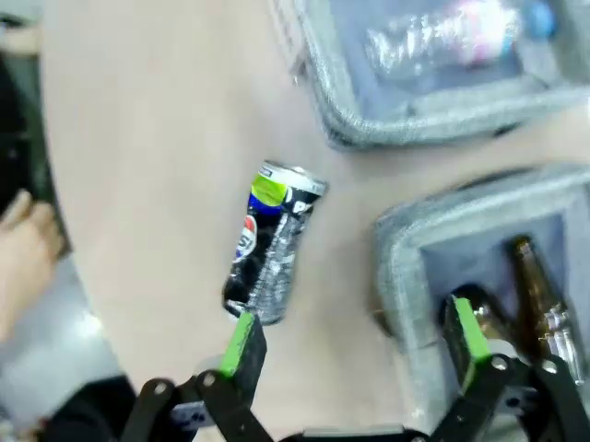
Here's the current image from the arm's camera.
nearer to lens (the point at (x=166, y=342) / the point at (x=348, y=25)): the point at (x=348, y=25)
nearer to lens (the point at (x=38, y=118) / the point at (x=463, y=187)): the point at (x=463, y=187)
nearer to lens (the point at (x=207, y=13) / the point at (x=425, y=214)): the point at (x=425, y=214)
